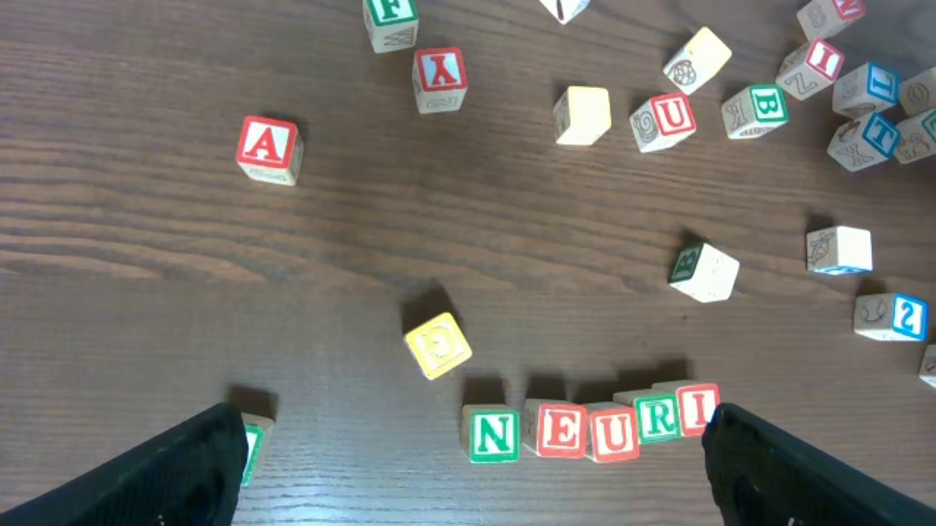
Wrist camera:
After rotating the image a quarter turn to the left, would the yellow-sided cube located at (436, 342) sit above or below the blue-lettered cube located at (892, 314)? Below.
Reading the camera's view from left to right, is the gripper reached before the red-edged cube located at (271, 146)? No.
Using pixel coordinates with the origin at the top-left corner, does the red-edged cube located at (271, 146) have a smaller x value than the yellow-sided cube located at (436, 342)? Yes.
